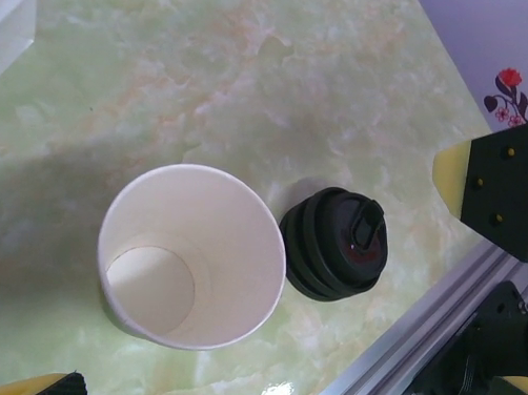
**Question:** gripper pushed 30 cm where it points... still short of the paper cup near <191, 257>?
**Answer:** No

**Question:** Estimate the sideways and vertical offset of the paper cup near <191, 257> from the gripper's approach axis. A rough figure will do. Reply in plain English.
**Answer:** In the end effector's frame, pointing the fingers straight at the paper cup near <191, 257> calls for a shift of 7 cm left and 8 cm down.

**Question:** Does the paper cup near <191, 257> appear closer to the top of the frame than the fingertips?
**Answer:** Yes.

